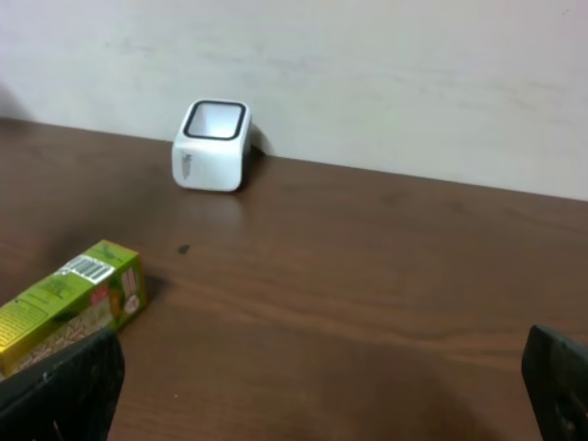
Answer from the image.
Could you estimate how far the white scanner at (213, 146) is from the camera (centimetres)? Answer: 49.0cm
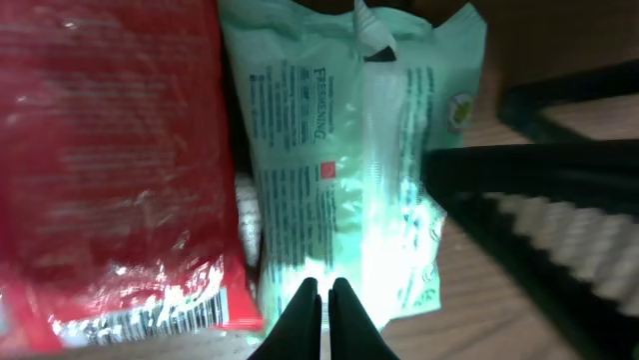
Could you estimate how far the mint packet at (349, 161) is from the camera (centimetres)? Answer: 9.9cm
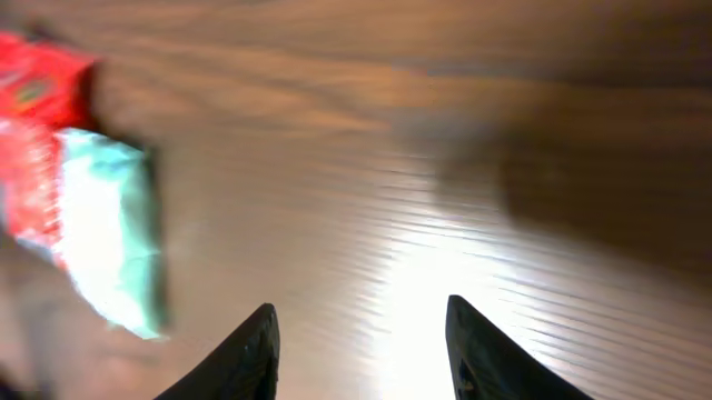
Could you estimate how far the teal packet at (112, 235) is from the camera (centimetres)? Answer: 20.7cm
